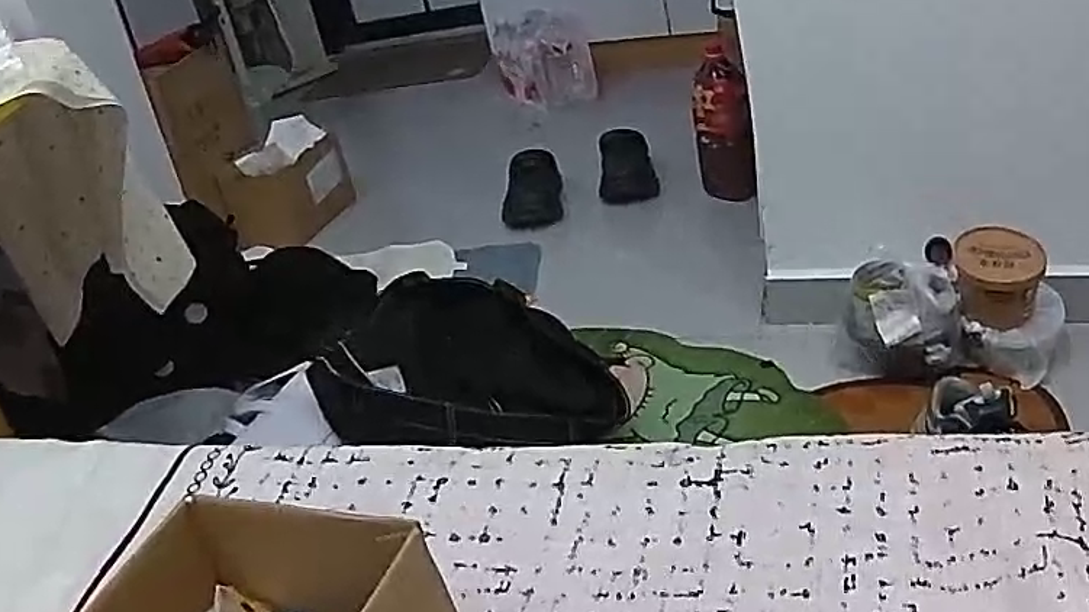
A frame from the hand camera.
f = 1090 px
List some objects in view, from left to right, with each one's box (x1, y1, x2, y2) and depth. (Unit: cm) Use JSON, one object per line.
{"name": "cardboard box", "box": [144, 46, 260, 218], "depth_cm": 214.2}
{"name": "cardboard box", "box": [219, 133, 357, 248], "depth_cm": 216.8}
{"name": "black bag", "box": [307, 273, 629, 447], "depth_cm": 136.1}
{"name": "clear plastic bag", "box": [490, 10, 599, 109], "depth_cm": 248.0}
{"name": "black slipper", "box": [502, 149, 564, 229], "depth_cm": 201.0}
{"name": "green rug", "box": [574, 328, 844, 445], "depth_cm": 148.8}
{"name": "black slipper", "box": [599, 128, 661, 204], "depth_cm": 198.5}
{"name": "clear plastic bag", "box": [844, 260, 963, 376], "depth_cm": 131.1}
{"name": "round wooden container", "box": [953, 226, 1047, 331], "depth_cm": 125.4}
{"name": "clear plastic bag", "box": [967, 283, 1066, 387], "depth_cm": 127.0}

